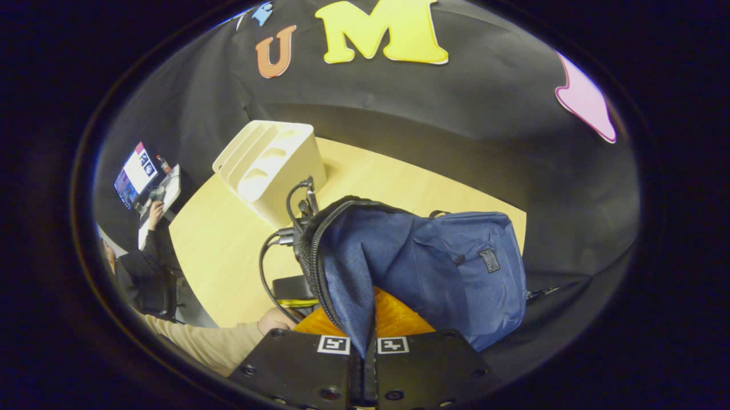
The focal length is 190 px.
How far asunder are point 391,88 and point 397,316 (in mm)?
469

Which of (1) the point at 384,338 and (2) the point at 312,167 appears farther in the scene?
(2) the point at 312,167

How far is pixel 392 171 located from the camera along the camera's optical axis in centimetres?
52.7

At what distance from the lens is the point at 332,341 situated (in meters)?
0.070

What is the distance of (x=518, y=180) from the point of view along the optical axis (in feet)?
1.049

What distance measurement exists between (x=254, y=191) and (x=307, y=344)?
39.4 cm

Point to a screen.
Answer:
(137, 176)

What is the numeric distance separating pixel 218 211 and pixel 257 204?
402 millimetres

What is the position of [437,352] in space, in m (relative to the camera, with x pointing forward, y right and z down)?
(0.057, 0.033, 0.064)

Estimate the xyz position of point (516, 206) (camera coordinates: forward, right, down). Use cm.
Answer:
(39.0, 43.5, -5.1)

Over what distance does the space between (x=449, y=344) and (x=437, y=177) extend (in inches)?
20.28

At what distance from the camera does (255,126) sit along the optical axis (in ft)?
1.669

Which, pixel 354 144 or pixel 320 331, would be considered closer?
pixel 320 331

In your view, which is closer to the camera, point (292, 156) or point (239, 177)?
point (292, 156)

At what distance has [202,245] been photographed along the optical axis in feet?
1.642

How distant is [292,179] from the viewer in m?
0.403

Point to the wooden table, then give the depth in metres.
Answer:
[228, 250], 0.469 metres

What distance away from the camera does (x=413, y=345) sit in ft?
0.213

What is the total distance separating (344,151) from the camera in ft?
1.981

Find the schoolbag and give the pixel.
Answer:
(450,267)

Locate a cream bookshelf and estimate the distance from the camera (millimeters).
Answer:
[268, 164], 394 millimeters
